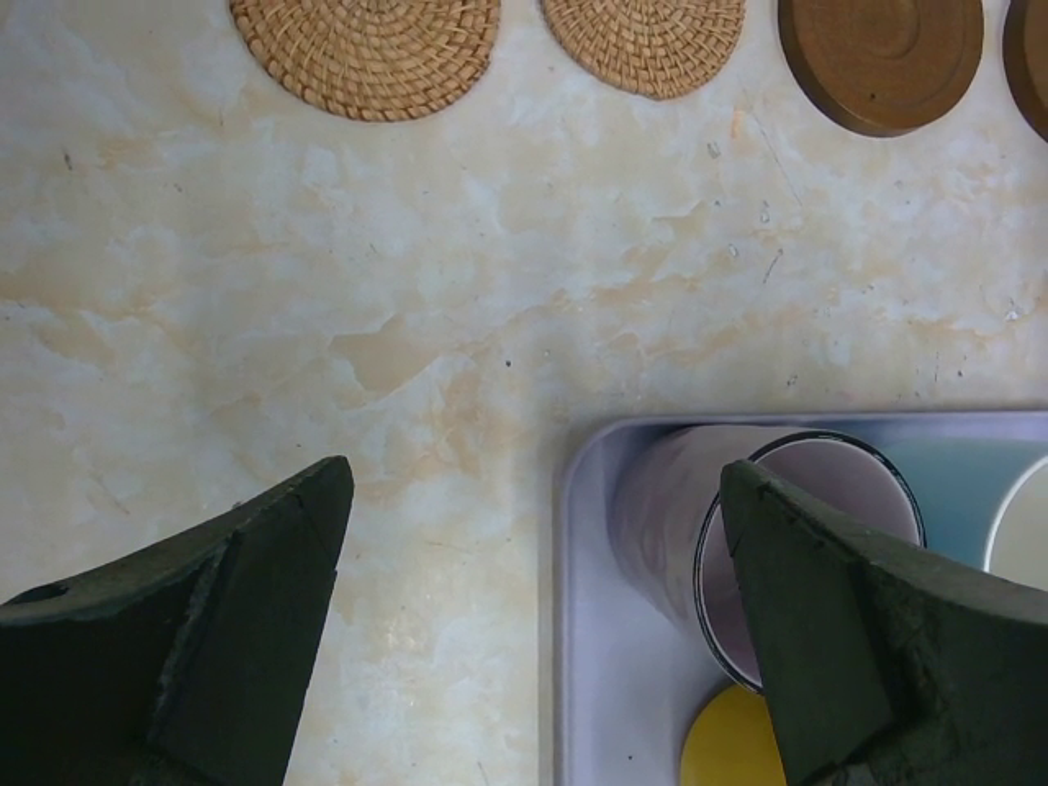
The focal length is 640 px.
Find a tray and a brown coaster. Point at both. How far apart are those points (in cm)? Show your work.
Tray: pixel (634, 678), depth ~ 28.5 cm
Brown coaster: pixel (362, 58), depth ~ 25.4 cm
Offset across the image ~ 28.5 cm
Depth offset = 28.5 - 25.4 = 3.1 cm
Straight-line distance = sqrt(offset across the image**2 + depth offset**2) = sqrt(28.5**2 + 3.1**2) = 28.7 cm
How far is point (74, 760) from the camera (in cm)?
6.6
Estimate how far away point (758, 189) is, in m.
0.30
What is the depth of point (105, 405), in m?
0.24
